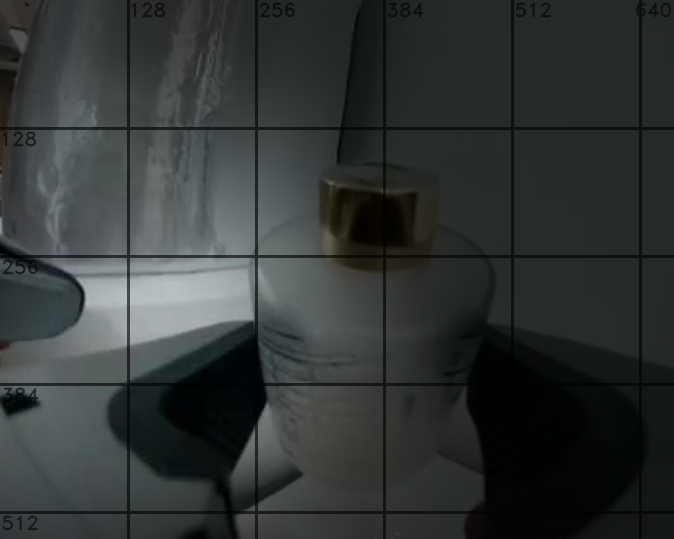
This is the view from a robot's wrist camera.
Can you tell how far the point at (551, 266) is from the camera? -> Approx. 25.9 centimeters.
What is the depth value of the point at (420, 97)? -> Approx. 32.9 centimeters.
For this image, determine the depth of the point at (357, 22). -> Approx. 37.5 centimeters.
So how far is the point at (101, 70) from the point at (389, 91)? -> Approx. 35.5 centimeters.
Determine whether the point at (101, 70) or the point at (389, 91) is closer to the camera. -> The point at (101, 70).
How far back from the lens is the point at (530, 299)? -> Approx. 28.0 centimeters.
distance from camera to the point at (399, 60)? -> Approx. 34.0 centimeters.
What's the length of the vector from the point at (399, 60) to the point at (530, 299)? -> Approx. 36.2 centimeters.
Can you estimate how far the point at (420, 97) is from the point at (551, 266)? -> Approx. 26.6 centimeters.
